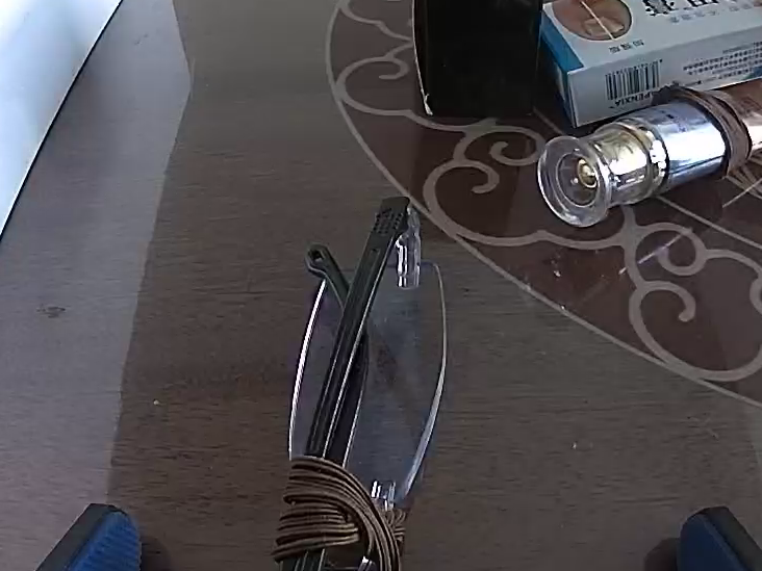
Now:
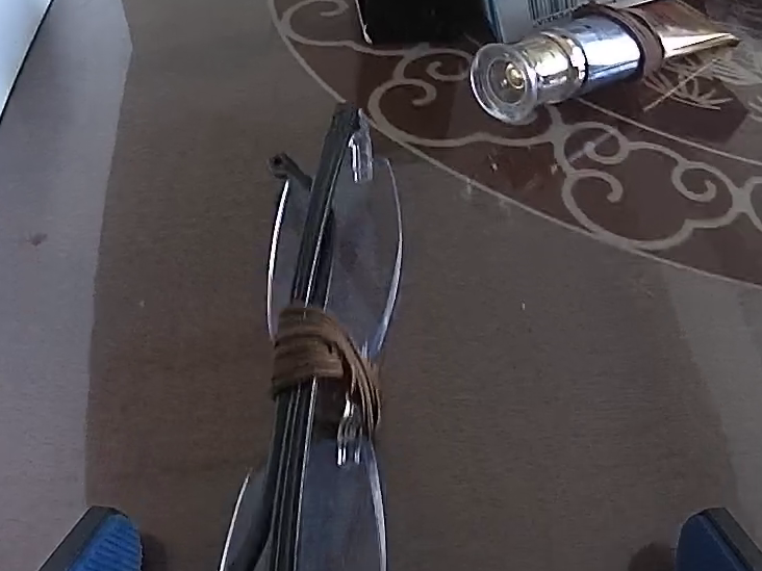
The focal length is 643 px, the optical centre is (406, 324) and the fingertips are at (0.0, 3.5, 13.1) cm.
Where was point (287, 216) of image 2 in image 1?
[322, 316]
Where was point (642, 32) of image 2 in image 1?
[728, 121]
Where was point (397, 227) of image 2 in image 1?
[441, 343]
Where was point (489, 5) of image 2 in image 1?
[563, 81]
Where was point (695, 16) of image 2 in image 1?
out of view
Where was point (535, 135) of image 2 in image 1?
[604, 238]
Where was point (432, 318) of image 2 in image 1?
[475, 444]
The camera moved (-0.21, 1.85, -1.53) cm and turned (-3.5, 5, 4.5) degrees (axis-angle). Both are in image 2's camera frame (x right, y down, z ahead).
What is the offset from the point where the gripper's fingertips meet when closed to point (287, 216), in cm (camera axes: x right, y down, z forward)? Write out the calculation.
Match in image 1: (322, 316)
Lens distortion: small
Without the rotation = (322, 316) rotated by (3.5, -5, -4.5) degrees = (262, 285)
Shift in y = 285 - 216 = 69 px
Pixels from centre = 285 - 324 = -39 px
Depth = (focal length * move down - pixels from centre * move ahead) / shift = (643 * 1.85 - (-39) * (-1.53)) / 69 = (1189.55 - 59.67) / 69 = 1129.88 / 69 = 16.4 cm
Right of the camera = (x - centre x) * depth / focal length = (287 - 406) * 16.4 / 643 = -3.0 cm
Down from the camera = (y - centre y) * depth / focal length = (216 - 324) * 16.4 / 643 = -2.8 cm
From the fingertips = (right, down, depth) - fingertips = (-3.0, -2.8, 16.4) - (0.0, 3.5, 13.1) = (-3.0, -6.3, 3.3) cm
Is that point where the fingertips would close? no
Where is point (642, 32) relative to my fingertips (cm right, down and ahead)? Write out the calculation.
Match in image 1: (728, 121)
Lens distortion: too large to triangulate
Depth: about 17.6 cm
Right of the camera: about 7.4 cm
Down from the camera: about -9.1 cm
From the fingertips = (right, down, depth) - fingertips = (7.4, -9.1, 17.6) - (0.0, 3.5, 13.1) = (7.4, -12.6, 4.5) cm
Is that point where the fingertips would close? no
